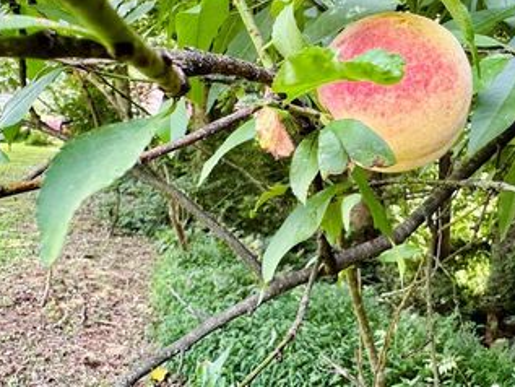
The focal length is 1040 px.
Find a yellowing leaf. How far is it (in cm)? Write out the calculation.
Position in the image: (273, 134)
Opposite edges: (260, 109), (285, 156)
Size in pixels = √((285 - 260)² + (156 - 109)²) = 53 px
Real size ≈ 2.4 cm
Distance from the camera = focal length · real size / size in pixels = 1040 · 2.4 / 53 = 47.1 cm
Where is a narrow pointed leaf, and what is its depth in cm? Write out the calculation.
Position in the image: (86, 176)
Opposite edges: (41, 257), (150, 117)
Size in pixels = √((150 - 41)² + (257 - 117)²) = 177 px
Real size ≈ 5.5 cm
Distance from the camera = focal length · real size / size in pixels = 1040 · 5.5 / 177 = 32.3 cm
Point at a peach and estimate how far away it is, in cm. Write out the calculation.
Position in the image: (413, 96)
Opposite edges: (371, 17), (439, 156)
Size in pixels = √((439 - 371)² + (156 - 17)²) = 155 px
Real size ≈ 7.0 cm
Distance from the camera = focal length · real size / size in pixels = 1040 · 7.0 / 155 = 47.0 cm
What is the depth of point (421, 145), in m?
0.478
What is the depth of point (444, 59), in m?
0.472
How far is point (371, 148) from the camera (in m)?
0.421
